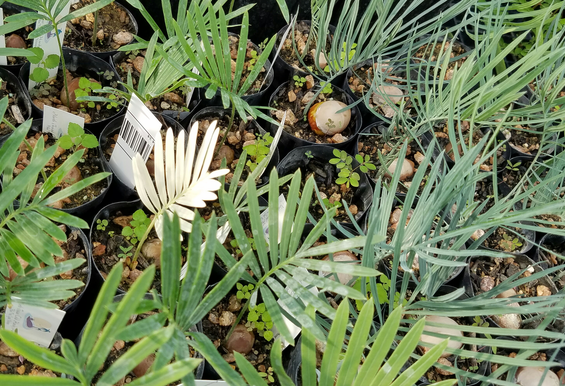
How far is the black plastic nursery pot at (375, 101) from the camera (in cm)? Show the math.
Opposite edges: (346, 90), (407, 91)
True size ≈ 7.1 cm
Apparent size = √((407 − 346)² + (91 − 90)²) = 61 px
Focal length ≈ 410 px
Distance from the camera = focal length × true size ÷ apparent size = 410 × 7.1 ÷ 61 = 47.7 cm
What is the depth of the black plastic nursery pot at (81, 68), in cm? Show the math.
Opposite edges: (21, 79), (118, 79)
True size ≈ 9.1 cm
Apparent size = 118 − 21 = 97 px
Distance from the camera = focal length × true size ÷ apparent size = 410 × 9.1 ÷ 97 = 38.5 cm
